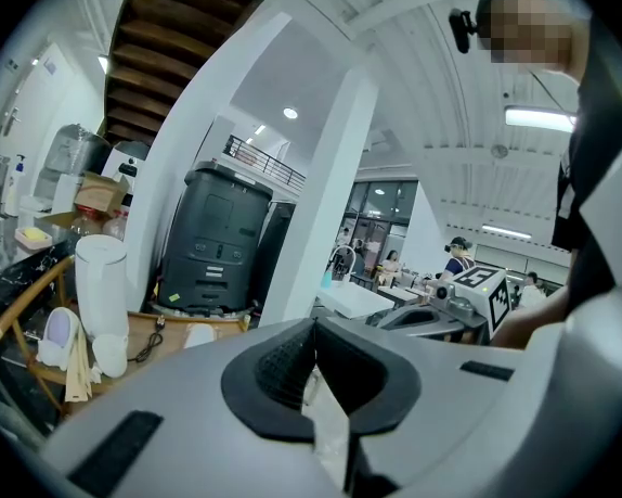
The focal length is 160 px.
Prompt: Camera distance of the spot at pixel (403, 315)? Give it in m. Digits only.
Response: 0.199

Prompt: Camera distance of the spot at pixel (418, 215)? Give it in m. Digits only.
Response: 5.110

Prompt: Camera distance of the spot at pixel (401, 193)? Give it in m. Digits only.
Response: 5.974

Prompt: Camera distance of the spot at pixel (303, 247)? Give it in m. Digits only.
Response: 0.894

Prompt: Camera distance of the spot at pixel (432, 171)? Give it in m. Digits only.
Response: 2.259

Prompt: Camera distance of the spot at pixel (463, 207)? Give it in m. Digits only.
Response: 2.931

